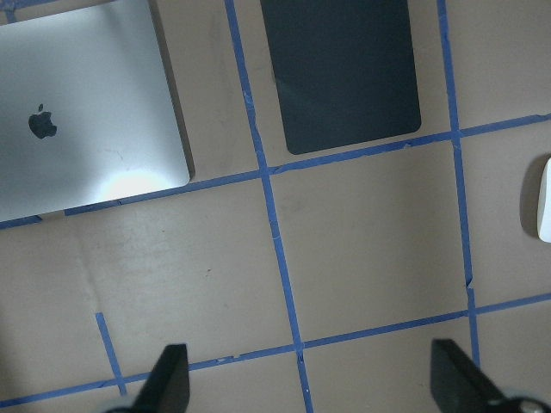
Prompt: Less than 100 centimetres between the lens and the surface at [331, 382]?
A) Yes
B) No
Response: A)

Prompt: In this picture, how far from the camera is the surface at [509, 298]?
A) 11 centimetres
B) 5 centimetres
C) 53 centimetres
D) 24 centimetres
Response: C)

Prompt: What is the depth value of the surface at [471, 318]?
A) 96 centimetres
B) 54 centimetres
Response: B)

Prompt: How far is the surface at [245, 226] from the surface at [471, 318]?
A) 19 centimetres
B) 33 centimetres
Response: B)

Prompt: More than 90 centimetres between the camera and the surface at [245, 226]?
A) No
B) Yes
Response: A)

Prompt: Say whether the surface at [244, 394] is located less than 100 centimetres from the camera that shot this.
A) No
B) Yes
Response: B)

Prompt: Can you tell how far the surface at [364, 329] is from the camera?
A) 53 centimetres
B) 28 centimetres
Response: A)

